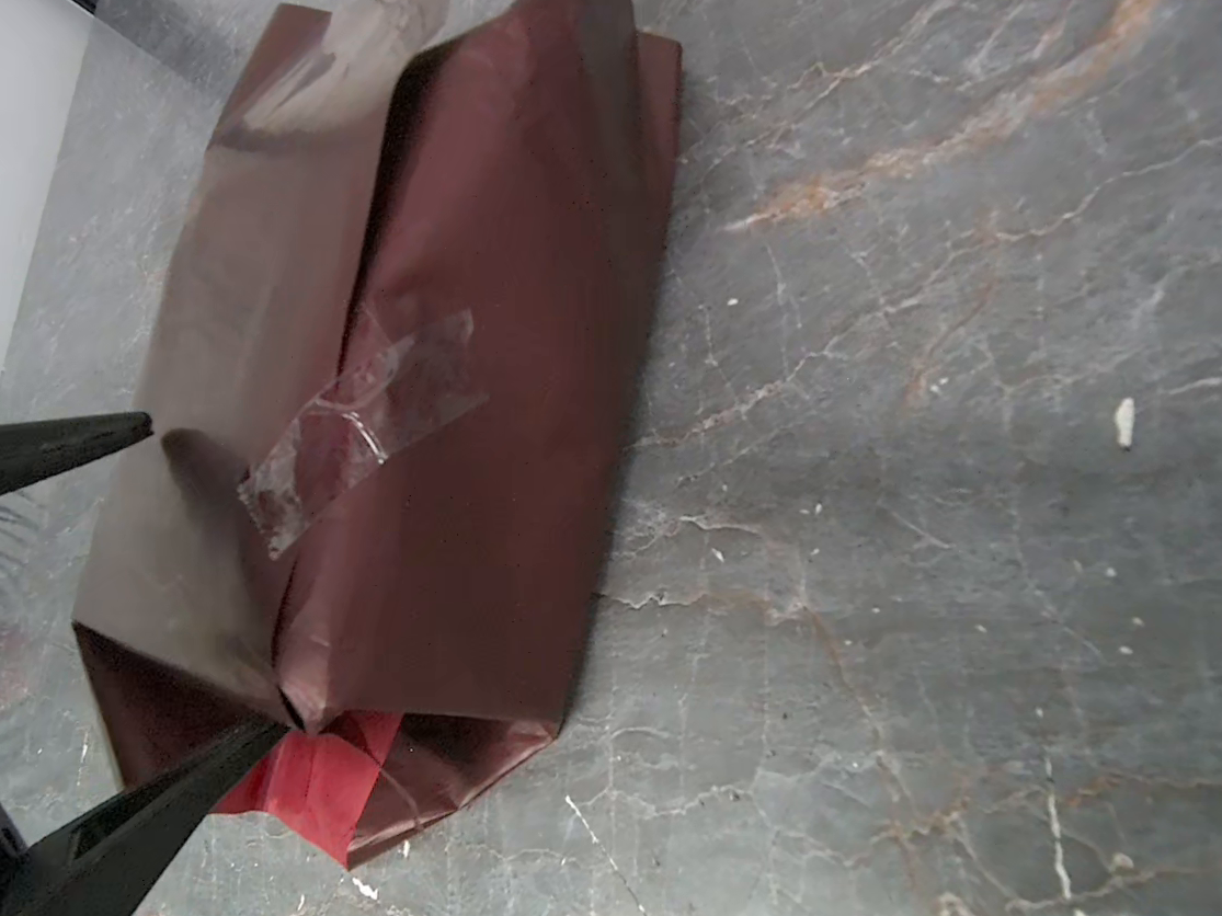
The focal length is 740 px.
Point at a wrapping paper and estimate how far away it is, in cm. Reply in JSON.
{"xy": [343, 569], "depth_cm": 15.2}
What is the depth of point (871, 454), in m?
0.17
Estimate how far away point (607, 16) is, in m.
0.17
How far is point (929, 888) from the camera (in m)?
0.15
